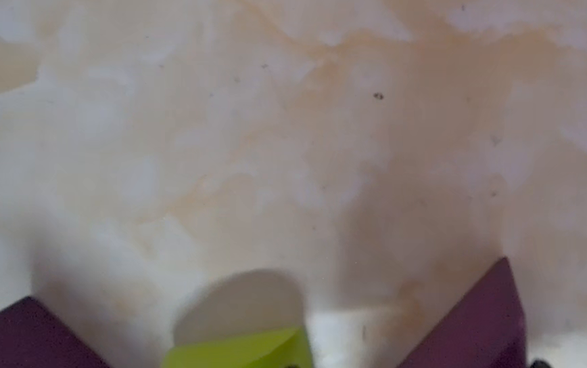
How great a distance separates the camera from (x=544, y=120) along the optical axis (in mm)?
90

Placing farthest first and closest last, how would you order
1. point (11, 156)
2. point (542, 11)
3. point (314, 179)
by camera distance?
point (11, 156), point (314, 179), point (542, 11)

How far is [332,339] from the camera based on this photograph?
116mm

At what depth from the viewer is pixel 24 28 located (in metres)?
0.124

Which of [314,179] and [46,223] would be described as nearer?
[314,179]

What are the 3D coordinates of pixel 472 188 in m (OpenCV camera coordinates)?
(0.041, 0.001, 0.098)

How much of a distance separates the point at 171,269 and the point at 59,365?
0.031 meters

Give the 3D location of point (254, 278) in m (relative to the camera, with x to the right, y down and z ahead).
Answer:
(-0.008, 0.021, 0.119)

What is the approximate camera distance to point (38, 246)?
13.5 centimetres

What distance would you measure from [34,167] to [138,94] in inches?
1.28

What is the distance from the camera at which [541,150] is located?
0.092 metres

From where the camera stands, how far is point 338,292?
0.371 feet

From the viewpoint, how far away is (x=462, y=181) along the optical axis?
0.323 feet

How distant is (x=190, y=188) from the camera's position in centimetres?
11.9

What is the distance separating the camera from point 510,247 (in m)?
0.098

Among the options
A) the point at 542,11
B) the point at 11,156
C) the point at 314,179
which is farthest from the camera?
the point at 11,156

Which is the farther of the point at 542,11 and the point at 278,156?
the point at 278,156

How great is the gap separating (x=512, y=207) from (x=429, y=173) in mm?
20

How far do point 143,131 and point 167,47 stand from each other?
20 mm

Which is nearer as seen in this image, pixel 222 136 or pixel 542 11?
pixel 542 11

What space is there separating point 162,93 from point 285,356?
0.063 m

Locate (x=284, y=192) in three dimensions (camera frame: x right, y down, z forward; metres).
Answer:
(-0.001, 0.001, 0.112)

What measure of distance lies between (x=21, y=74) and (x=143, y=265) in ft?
0.169
